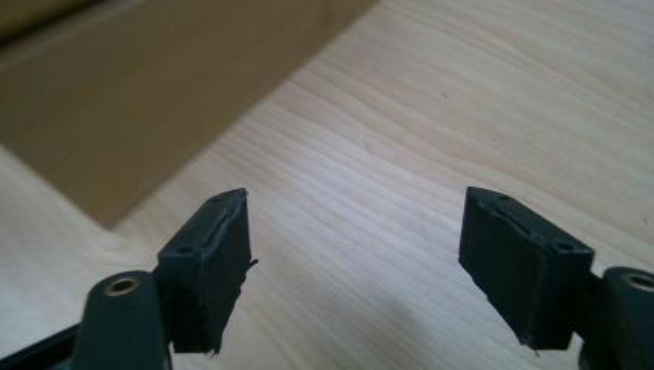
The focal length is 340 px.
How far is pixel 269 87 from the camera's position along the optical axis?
0.181 m

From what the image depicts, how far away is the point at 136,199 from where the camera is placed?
141 mm

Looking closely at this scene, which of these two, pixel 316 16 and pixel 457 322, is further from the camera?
pixel 316 16

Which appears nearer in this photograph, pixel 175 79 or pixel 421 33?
pixel 175 79

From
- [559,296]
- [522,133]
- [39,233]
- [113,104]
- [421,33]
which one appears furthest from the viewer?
[421,33]

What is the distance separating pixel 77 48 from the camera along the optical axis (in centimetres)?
9.4

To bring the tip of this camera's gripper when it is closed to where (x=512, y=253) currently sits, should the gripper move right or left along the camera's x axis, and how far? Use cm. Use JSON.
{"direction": "right", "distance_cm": 3.3}

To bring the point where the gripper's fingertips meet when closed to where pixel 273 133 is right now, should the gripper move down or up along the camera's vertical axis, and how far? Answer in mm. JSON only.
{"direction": "up", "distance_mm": 35}

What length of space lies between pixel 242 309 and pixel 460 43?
203mm

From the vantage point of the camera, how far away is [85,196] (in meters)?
0.120

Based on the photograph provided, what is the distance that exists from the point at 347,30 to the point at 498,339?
193 mm

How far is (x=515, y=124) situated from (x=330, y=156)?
0.103 m

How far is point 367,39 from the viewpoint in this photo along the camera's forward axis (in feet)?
0.704

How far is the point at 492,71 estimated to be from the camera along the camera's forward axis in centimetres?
20.2

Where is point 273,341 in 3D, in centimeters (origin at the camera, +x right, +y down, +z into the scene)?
(-1.8, 5.5, 11.8)

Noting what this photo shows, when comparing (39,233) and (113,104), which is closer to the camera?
(113,104)

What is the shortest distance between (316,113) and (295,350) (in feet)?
0.374

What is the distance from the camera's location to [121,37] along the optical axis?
10.2 cm

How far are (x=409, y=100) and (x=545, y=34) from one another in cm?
12.2

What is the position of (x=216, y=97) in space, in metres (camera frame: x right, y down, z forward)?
(-0.049, -0.040, 0.151)

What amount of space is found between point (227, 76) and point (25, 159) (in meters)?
0.080

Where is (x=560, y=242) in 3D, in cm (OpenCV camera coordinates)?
(4.7, 1.1, 6.6)

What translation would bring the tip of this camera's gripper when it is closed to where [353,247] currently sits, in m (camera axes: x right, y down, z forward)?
(0.003, 0.017, 0.026)

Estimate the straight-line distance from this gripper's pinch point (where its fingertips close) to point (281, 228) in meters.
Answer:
0.042

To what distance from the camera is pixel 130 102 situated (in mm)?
116

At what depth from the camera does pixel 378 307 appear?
126 mm

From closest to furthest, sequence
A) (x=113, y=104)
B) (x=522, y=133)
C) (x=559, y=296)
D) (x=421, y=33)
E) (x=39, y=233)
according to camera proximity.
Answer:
(x=559, y=296), (x=113, y=104), (x=39, y=233), (x=522, y=133), (x=421, y=33)
